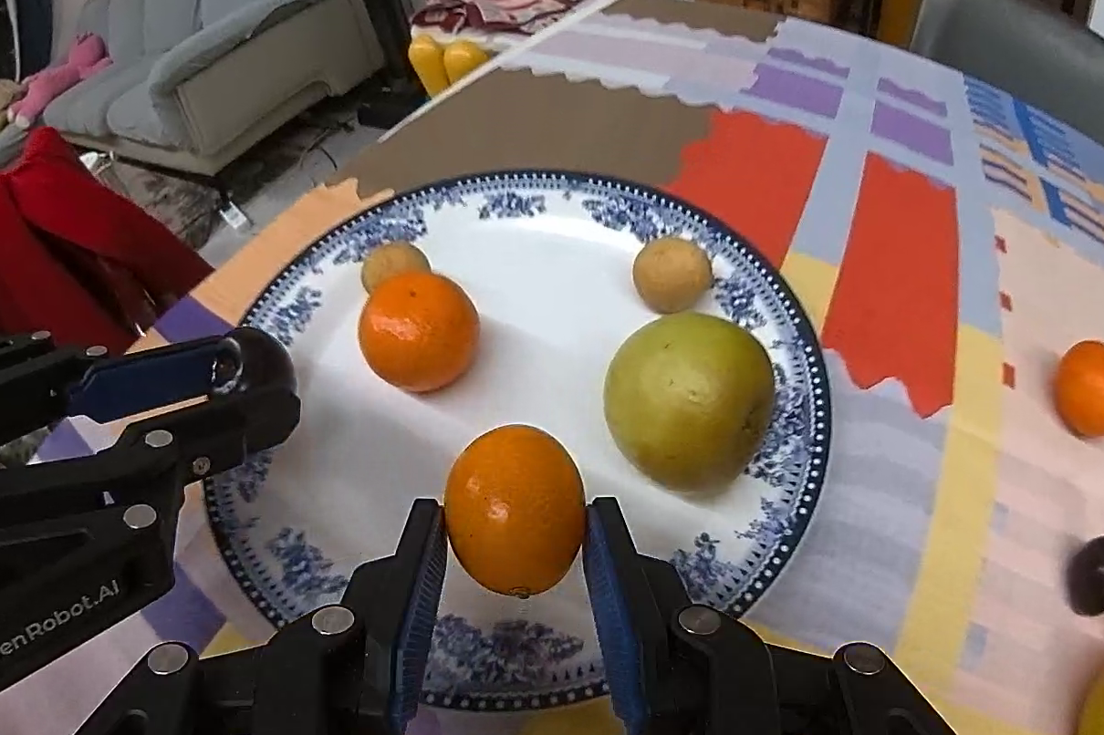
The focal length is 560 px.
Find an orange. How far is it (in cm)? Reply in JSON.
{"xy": [513, 491], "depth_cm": 10.8}
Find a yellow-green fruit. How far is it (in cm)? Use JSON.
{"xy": [690, 383], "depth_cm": 13.1}
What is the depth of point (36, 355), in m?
0.127
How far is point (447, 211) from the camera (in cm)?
24.3
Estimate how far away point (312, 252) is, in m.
0.231
